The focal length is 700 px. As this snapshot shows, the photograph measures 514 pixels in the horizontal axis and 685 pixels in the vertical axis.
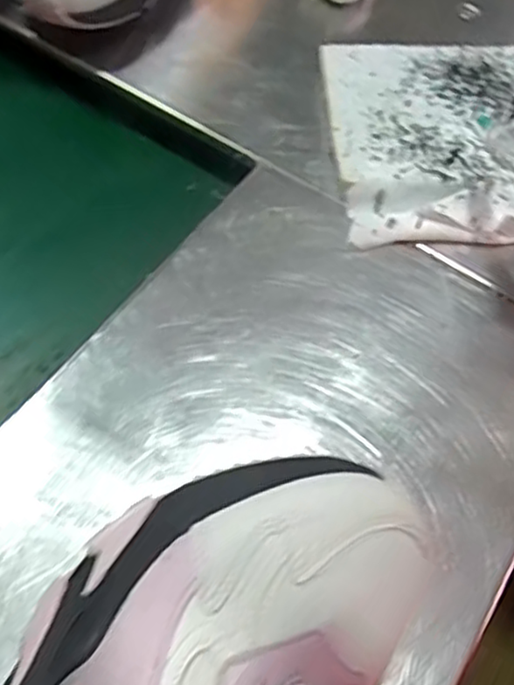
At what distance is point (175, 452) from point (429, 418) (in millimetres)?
129

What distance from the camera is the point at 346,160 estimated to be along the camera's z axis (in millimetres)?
417

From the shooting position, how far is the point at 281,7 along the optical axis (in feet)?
1.734

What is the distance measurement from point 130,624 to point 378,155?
0.303m

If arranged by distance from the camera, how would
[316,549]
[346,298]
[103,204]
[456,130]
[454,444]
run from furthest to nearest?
[103,204]
[456,130]
[346,298]
[454,444]
[316,549]

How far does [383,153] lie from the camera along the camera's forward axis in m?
0.419

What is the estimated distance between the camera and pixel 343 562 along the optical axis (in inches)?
9.47

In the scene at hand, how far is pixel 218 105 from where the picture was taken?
1.529 feet

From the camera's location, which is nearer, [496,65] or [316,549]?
[316,549]

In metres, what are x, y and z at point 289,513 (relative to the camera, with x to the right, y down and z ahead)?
(0.011, 0.058, 0.241)

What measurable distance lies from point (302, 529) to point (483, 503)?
14.3 centimetres

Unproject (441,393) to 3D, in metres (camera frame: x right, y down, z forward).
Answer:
(0.097, 0.027, 0.365)

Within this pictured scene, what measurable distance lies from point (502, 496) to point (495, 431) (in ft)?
0.107

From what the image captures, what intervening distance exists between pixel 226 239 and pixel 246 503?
0.202 meters

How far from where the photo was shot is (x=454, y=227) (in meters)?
0.403

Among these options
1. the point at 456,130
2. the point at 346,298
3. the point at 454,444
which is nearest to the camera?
the point at 454,444

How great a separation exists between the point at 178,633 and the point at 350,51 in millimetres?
388

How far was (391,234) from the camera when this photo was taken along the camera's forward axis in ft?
1.324

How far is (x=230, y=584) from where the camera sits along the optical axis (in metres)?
0.226

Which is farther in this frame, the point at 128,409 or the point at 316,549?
the point at 128,409

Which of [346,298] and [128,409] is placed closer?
[128,409]

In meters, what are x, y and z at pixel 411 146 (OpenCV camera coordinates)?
(0.096, -0.122, 0.421)

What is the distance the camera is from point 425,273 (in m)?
0.401
